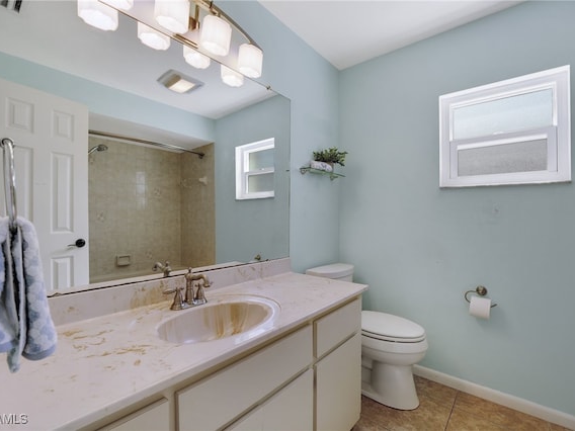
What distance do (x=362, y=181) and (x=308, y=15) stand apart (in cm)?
121

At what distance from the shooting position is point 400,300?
6.55 ft

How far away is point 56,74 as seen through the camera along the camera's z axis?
90 cm

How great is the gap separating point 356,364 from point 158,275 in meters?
1.09

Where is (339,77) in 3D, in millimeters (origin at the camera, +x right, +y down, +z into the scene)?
(453, -1213, 2314)

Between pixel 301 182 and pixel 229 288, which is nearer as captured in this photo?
pixel 229 288

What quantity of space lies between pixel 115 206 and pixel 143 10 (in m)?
0.83

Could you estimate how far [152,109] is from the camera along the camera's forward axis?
1.16 meters

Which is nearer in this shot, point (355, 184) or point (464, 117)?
point (464, 117)

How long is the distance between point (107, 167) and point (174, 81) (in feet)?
1.72

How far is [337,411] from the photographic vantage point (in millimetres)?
1240

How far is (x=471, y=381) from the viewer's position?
174cm

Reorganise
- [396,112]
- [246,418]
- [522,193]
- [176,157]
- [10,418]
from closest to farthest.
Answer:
[10,418], [246,418], [176,157], [522,193], [396,112]

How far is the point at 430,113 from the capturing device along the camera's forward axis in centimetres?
188

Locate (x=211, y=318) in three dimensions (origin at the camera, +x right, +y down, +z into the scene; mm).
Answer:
(-329, 439, 1116)

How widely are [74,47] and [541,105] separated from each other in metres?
2.35

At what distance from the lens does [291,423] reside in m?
0.96

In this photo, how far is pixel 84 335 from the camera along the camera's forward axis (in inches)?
32.0

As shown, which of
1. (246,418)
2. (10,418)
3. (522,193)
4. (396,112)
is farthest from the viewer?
(396,112)

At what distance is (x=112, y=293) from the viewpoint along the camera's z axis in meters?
1.00

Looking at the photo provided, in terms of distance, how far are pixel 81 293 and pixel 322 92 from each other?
79.8 inches

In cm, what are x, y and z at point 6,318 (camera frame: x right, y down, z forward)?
(-40, 15, 37)
